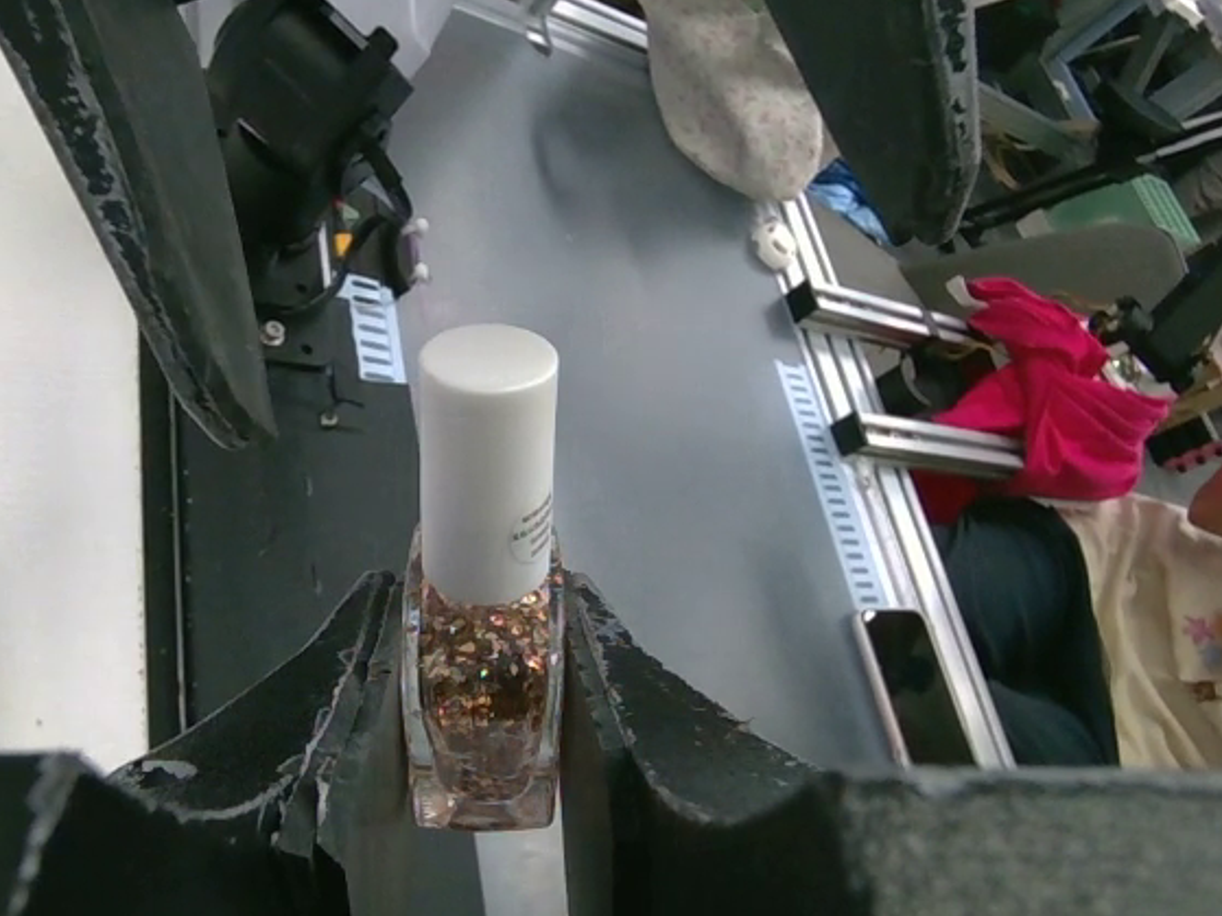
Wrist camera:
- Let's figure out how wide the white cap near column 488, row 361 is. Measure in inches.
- 0.6 inches
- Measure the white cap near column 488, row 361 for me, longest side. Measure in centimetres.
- 3.4 centimetres
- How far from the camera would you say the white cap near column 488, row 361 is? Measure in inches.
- 4.1 inches
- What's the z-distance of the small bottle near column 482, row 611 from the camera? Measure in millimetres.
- 117 millimetres
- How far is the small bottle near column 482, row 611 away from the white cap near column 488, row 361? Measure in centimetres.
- 3.2 centimetres
